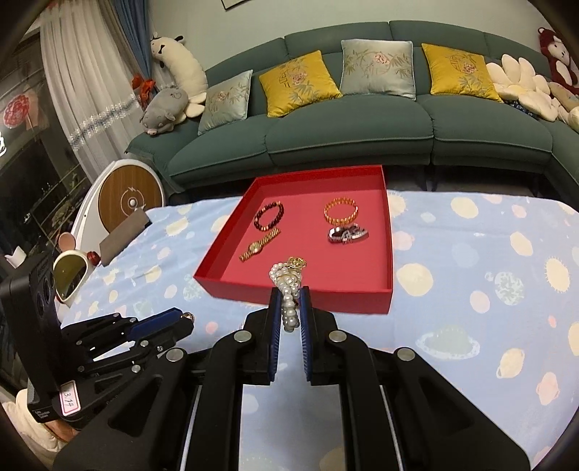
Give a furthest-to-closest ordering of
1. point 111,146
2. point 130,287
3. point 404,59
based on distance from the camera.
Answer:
point 111,146
point 404,59
point 130,287

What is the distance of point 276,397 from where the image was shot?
0.180m

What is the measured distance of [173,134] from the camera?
122.2 cm

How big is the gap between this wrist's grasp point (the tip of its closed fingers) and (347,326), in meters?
0.124

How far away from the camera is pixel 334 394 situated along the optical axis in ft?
0.554

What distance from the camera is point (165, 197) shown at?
129.7 cm

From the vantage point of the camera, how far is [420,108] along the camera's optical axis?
0.688 m

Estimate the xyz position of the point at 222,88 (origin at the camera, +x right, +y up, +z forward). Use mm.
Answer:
(-452, 981, 1208)

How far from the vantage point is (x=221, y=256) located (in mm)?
326

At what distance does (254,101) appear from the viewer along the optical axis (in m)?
1.248

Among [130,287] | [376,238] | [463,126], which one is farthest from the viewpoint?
[463,126]

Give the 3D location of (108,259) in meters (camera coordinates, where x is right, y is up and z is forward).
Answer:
(-0.526, -0.071, 0.484)

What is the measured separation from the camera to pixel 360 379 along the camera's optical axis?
5.3 centimetres

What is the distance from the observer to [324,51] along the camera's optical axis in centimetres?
103.5

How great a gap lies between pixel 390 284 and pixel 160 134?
1507mm

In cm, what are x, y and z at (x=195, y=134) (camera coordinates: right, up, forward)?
(-65.9, 70.4, 134.5)

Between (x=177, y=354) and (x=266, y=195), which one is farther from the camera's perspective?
(x=266, y=195)

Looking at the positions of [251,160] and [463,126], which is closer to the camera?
[463,126]

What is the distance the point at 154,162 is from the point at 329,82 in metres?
1.158

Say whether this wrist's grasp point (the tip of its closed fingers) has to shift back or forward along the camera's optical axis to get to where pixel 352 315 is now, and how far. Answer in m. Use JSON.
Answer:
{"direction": "forward", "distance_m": 0.097}

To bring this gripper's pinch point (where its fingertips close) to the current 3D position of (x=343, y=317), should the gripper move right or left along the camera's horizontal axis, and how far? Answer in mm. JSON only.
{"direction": "right", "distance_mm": 58}

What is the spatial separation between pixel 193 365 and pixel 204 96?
1.800 meters

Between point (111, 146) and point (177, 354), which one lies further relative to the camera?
point (111, 146)

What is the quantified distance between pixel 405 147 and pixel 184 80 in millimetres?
1758

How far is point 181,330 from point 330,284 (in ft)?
0.582

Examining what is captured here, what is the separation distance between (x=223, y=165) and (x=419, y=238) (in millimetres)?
981

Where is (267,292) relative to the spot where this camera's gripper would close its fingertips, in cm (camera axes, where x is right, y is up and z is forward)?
(-2.6, -2.6, 10.6)
